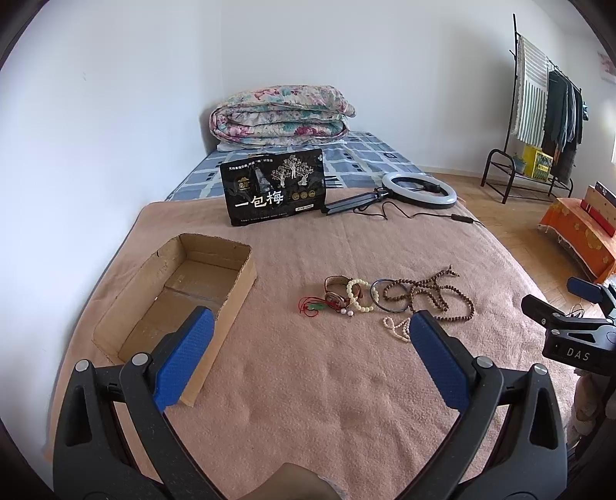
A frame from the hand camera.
Input: Distance of the pink blanket at pixel (x=308, y=385) from the lens? Reply in plain English.
Output: The pink blanket at pixel (x=308, y=385) sits 0.252 m from the camera.
Input: Distance from the black snack bag at pixel (x=275, y=190) to the folded tripod at pixel (x=354, y=202)? Reply in plain English.
Output: The 3D distance between the folded tripod at pixel (x=354, y=202) and the black snack bag at pixel (x=275, y=190) comes to 0.195 m.
Input: The folded floral quilt at pixel (x=281, y=115) to the pink blanket at pixel (x=308, y=385), how far? Reply in plain English.
Output: The distance separating the folded floral quilt at pixel (x=281, y=115) and the pink blanket at pixel (x=308, y=385) is roughly 1.154 m.
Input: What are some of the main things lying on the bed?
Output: Open box, black bag, light, beads, quilt
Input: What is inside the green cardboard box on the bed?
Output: The cardboard box is brown rather than green, and it looks empty.
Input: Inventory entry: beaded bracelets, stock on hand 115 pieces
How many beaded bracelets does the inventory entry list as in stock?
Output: 115 pieces
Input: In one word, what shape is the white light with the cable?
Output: Ring
